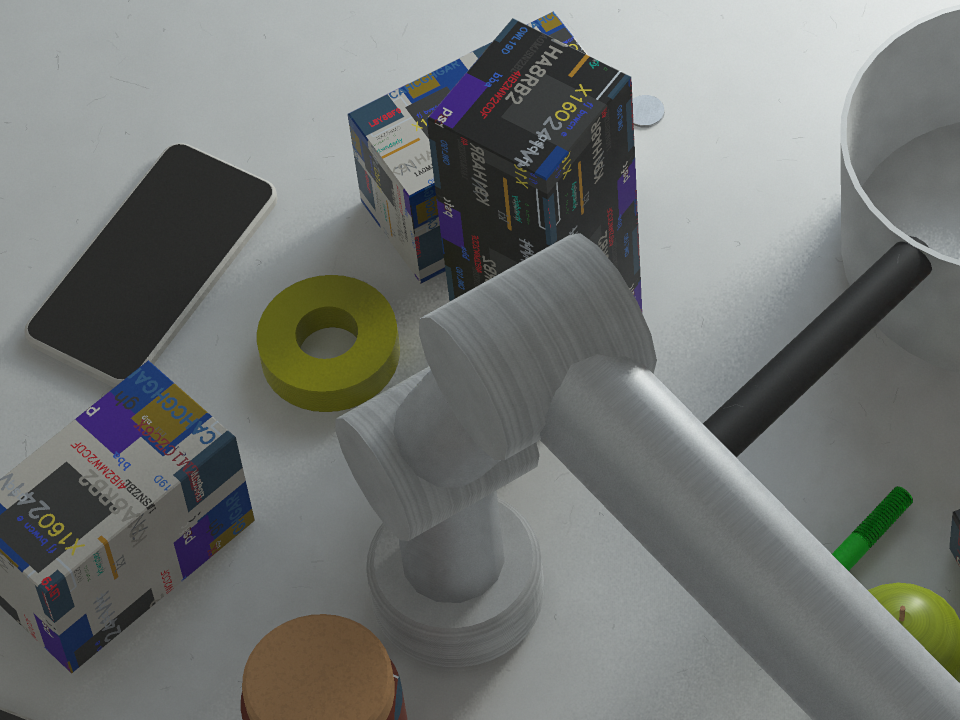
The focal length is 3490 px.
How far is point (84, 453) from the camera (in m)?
1.659
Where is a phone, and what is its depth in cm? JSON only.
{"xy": [151, 264], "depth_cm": 180.5}
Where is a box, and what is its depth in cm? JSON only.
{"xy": [534, 159], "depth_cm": 158.8}
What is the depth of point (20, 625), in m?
1.699
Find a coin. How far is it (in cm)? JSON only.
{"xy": [647, 111], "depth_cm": 184.8}
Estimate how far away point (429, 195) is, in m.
1.742
